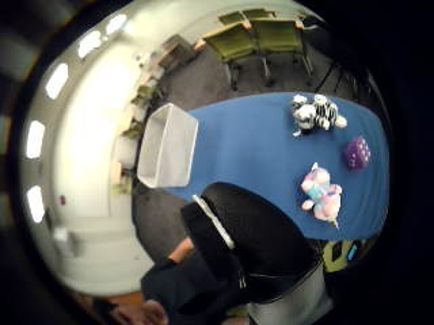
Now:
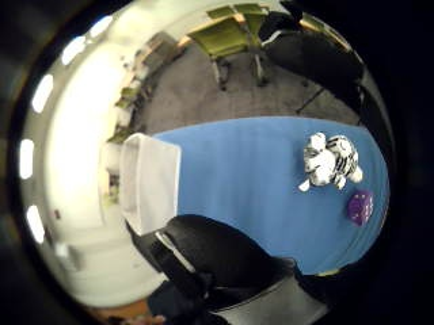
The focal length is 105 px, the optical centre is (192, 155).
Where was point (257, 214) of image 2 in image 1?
[263, 163]
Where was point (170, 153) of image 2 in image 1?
[190, 122]
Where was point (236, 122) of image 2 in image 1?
[242, 98]
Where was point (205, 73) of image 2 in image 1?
[218, 75]
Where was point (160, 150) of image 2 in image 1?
[183, 118]
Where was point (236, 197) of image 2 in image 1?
[244, 150]
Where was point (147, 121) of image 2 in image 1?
hidden
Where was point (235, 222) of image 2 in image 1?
[245, 173]
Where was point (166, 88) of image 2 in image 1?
[180, 88]
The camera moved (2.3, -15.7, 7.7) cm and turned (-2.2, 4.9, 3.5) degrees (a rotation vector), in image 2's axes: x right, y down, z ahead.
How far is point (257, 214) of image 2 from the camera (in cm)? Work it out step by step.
In image 1: (263, 163)
Lens distortion: too large to triangulate
Depth ≈ 22.7 cm
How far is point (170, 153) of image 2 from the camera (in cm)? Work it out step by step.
In image 1: (190, 122)
Lens distortion: small
Without the rotation = (190, 122) rotated by (2.2, -4.9, -3.5) degrees = (179, 118)
Disparity in y = 118 − 153 = -35 px
Pixels from centre = 118 − 155 = -37 px
Depth = (focal length × move down − pixels from centre × move ahead) ÷ disparity = (105 × (-15.7) − (-37) × 7.7) ÷ (-35) = (-1648.5 − (-284.9)) ÷ (-35) = -1363.6 ÷ (-35) = 39.0 cm
